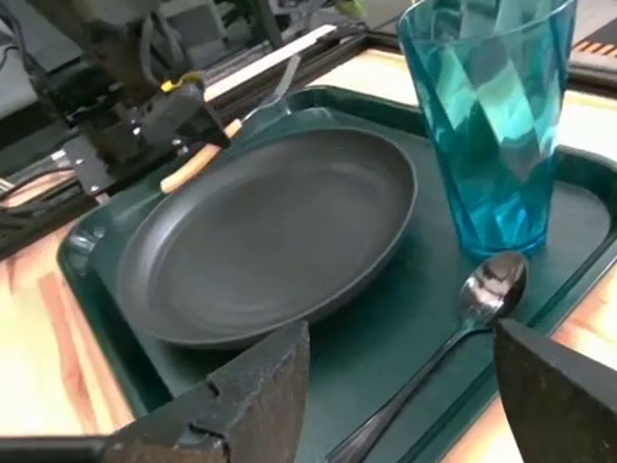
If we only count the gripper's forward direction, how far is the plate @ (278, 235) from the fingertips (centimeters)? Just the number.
29.5
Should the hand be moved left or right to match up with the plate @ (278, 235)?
left
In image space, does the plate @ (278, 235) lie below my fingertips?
no
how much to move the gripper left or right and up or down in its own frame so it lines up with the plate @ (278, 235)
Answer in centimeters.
left by 8.4, then down by 6.9
